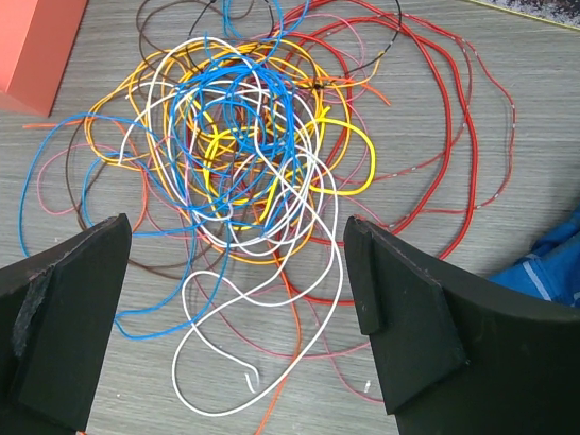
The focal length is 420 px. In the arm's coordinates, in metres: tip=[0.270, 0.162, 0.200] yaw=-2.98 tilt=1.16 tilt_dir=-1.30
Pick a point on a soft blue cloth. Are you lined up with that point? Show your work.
Soft blue cloth: at (548, 275)
Spot straight below the gripper: (298, 265)
Gap right in the picture ≈ 0.158 m
Gap up in the picture ≈ -0.012 m
Picture right, in the arm's axes = (cos(yaw), sin(yaw)) = (cos(-2.98), sin(-2.98)) = (-0.987, -0.161)
Picture up, in the arm's axes = (-sin(yaw), cos(yaw)) = (0.161, -0.987)
Move = gap right × picture right + gap up × picture up = 0.158 × (-0.987, -0.161) + (-0.012) × (0.161, -0.987) = (-0.158, -0.014) m
Goal = tip + move = (0.270, 0.162) + (-0.158, -0.014) = (0.112, 0.148) m
Distance to move = √((-0.158)² + (-0.014)²) = 0.159 m
Lined up (within 0.02 m)? 0.159 ≥ 0.02, so no
